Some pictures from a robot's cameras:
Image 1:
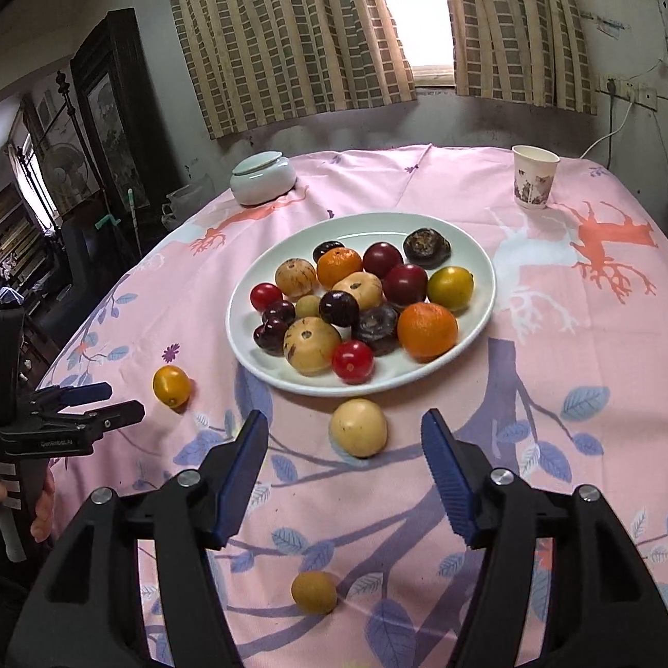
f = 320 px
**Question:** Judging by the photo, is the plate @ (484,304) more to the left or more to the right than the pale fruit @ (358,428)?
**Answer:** Right

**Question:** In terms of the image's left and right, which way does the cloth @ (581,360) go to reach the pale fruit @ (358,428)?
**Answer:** Left

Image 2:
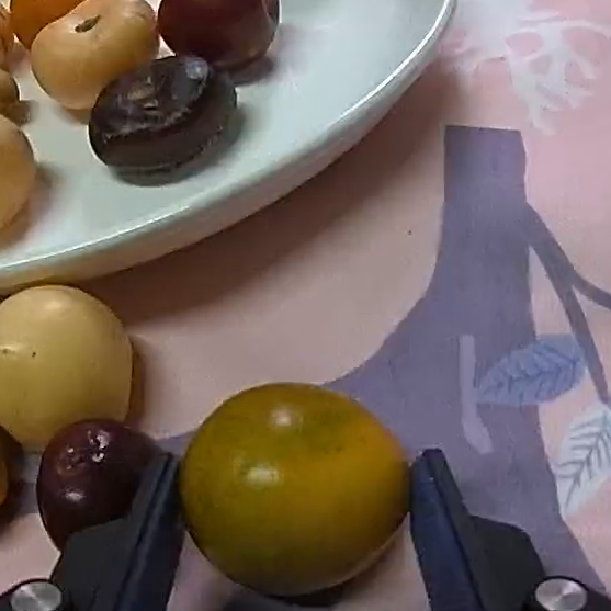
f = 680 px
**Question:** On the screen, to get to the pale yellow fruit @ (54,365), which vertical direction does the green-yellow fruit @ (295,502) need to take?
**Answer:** Up

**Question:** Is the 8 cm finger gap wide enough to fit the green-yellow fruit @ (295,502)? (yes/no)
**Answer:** Yes

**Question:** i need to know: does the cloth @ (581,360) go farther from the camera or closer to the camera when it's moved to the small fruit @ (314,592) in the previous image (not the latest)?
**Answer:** Closer

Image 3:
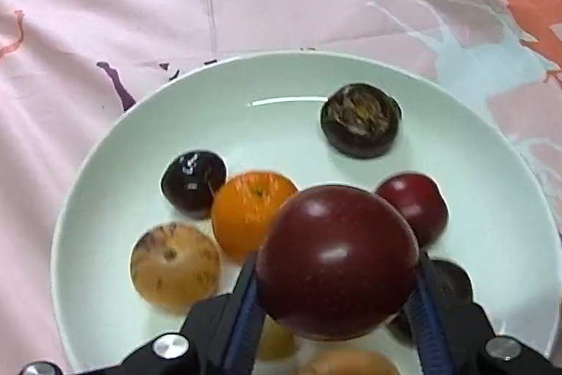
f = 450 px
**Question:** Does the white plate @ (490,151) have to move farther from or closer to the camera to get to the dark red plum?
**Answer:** Closer

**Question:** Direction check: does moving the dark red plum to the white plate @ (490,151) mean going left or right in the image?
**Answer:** Right

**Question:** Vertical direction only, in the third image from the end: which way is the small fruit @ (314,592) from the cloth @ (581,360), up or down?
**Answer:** Down

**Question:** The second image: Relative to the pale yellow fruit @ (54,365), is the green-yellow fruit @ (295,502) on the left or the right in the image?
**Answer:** Right

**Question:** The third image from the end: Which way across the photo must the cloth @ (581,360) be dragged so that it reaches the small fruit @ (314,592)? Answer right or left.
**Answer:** Left

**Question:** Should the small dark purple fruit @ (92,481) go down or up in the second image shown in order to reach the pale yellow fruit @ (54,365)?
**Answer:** Up

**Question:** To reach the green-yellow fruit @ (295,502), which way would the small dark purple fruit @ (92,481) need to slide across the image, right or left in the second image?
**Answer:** Right

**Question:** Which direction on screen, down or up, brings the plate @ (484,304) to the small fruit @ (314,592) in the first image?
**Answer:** Down

